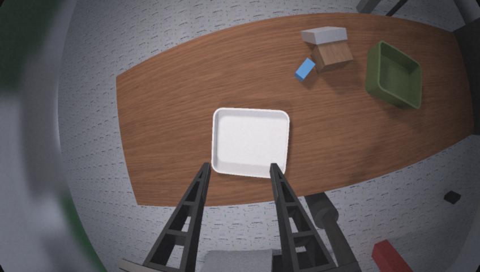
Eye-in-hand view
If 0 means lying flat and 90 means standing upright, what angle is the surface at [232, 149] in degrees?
0 deg
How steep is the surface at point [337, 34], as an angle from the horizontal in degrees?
33 deg
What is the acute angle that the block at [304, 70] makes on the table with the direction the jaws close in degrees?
51 deg
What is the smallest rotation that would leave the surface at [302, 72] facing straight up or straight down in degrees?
1 deg
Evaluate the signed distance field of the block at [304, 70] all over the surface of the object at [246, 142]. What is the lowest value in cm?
11.2 cm
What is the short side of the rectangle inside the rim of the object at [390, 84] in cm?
16.0 cm
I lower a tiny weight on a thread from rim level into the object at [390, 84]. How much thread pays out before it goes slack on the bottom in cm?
7.2 cm
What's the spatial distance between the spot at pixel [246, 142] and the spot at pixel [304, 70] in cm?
27.9 cm
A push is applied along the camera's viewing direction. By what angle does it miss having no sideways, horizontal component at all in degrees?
11 deg
